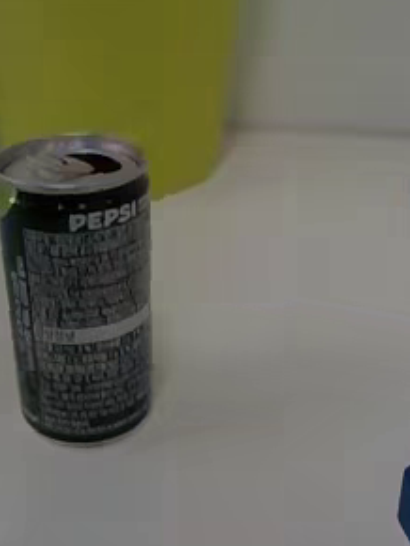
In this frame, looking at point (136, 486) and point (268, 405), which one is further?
point (268, 405)

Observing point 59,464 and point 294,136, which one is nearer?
point 59,464

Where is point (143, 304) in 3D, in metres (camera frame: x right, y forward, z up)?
(-0.022, 0.258, -0.011)

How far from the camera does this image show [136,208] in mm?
235

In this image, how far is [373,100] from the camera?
1.953 feet

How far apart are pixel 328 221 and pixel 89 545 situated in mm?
279

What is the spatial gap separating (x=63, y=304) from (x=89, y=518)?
70 millimetres

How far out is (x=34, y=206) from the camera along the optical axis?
22.3 cm

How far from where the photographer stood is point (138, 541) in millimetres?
229

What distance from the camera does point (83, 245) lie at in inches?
8.99

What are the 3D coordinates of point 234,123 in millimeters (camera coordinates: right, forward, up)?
(23, 622, 124)

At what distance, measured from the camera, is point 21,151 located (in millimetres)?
248

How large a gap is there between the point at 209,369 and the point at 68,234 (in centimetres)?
11.1

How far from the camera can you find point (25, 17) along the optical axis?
0.41 m

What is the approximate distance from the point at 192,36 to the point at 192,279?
156 millimetres

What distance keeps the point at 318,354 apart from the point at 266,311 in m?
0.04

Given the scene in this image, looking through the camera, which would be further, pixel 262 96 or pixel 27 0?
pixel 262 96

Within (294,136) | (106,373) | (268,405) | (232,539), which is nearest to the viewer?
(232,539)

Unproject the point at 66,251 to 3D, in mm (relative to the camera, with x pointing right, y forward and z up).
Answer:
(-43, 229, 7)

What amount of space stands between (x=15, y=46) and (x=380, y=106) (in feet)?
0.98

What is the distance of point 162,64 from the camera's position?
1.447 ft

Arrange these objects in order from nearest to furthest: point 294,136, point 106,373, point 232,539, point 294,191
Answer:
point 232,539 < point 106,373 < point 294,191 < point 294,136

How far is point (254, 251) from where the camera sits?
0.42 meters
